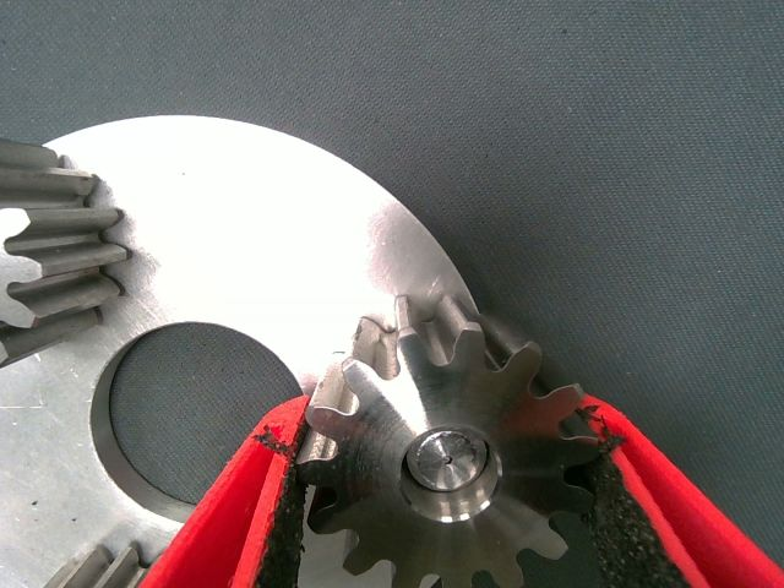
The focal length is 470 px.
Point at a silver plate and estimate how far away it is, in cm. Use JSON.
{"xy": [245, 221], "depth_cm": 10.0}
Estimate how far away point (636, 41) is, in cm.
10.5
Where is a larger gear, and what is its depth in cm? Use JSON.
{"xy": [392, 410], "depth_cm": 7.3}
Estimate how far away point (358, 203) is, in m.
0.100
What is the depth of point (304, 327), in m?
0.104
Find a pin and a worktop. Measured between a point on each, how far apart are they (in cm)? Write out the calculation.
Pin: pixel (447, 459), depth ≈ 7.6 cm
Worktop: pixel (588, 147), depth ≈ 10.9 cm
Offset across the image ≈ 7.0 cm
Depth offset = 10.9 − 7.6 = 3.3 cm
Distance = √(offset across the image² + depth offset²) = √(7.0² + 3.3²) = 7.7 cm
